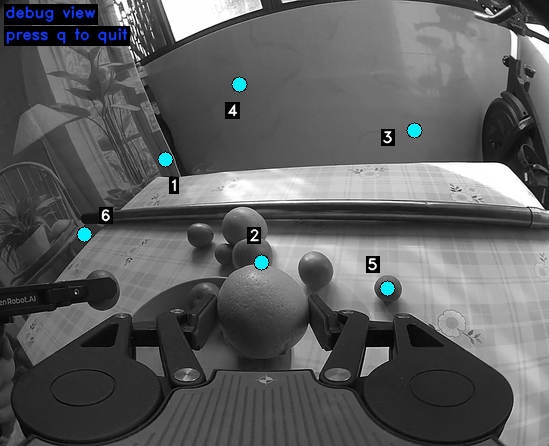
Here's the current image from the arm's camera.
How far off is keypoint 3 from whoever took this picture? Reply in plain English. The depth is 1.130 m.
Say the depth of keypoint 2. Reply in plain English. About 0.282 m.
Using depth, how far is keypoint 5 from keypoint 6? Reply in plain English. Close to 0.980 m.
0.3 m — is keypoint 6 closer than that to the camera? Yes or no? no
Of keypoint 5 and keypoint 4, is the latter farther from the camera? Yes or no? yes
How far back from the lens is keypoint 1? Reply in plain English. Keypoint 1 sits about 1.054 m away.
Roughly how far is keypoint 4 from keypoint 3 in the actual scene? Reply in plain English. ~1.028 m
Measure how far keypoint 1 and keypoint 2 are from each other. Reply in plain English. ~0.966 m
